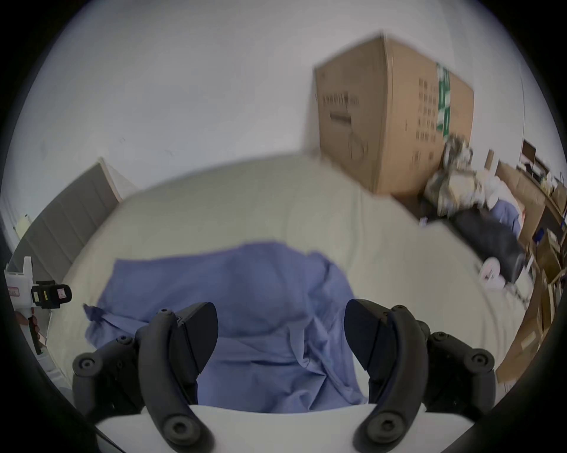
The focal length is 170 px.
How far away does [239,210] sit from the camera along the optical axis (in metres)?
0.497

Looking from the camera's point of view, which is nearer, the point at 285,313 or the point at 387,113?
the point at 285,313

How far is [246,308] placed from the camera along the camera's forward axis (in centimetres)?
25.2

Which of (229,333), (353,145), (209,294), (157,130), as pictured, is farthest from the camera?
(157,130)

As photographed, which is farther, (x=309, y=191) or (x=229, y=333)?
(x=309, y=191)

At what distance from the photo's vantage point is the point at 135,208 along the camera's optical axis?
66.5 cm

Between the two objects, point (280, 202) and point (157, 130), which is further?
point (157, 130)

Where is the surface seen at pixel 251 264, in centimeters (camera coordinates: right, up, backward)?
(-6.1, -7.2, -30.8)

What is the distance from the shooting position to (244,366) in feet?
0.597

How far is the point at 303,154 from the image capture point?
88.3 centimetres

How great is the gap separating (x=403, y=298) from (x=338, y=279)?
0.133 metres

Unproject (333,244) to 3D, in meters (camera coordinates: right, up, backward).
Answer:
(0.108, -0.038, -0.355)

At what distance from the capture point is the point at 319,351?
0.194m

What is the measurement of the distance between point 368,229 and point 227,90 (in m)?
0.932

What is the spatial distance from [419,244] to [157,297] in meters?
0.611

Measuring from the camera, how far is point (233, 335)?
8.66 inches

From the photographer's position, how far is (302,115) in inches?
32.07

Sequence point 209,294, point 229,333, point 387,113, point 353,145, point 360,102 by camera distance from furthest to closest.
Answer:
point 353,145 > point 360,102 > point 387,113 > point 209,294 > point 229,333

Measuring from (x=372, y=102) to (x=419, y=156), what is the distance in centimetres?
23.1

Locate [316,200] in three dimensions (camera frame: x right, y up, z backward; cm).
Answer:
(9.7, 7.9, -49.3)

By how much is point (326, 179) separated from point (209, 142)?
0.703 metres

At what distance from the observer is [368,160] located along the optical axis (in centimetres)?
47.7

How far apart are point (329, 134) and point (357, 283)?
2.418 ft
